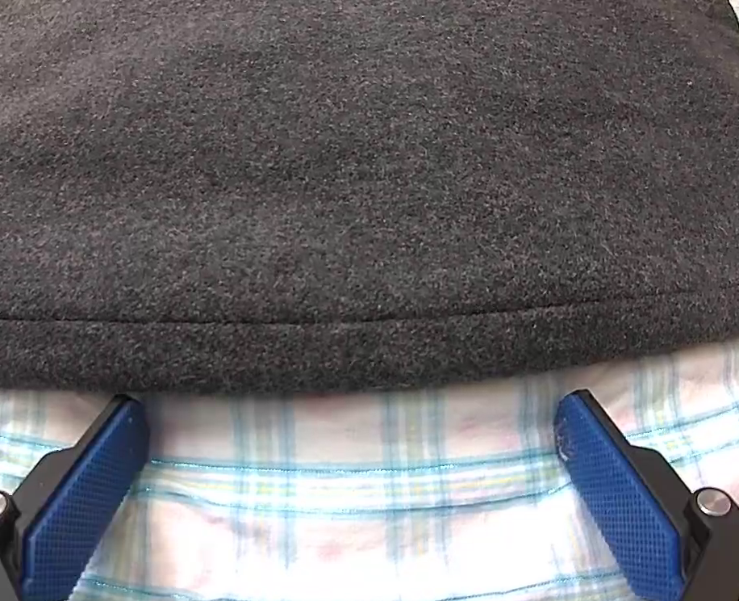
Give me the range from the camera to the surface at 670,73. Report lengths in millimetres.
138 millimetres

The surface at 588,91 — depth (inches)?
5.2 inches

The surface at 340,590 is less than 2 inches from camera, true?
no

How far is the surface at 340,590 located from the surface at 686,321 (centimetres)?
10.6 centimetres

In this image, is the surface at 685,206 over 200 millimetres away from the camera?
no

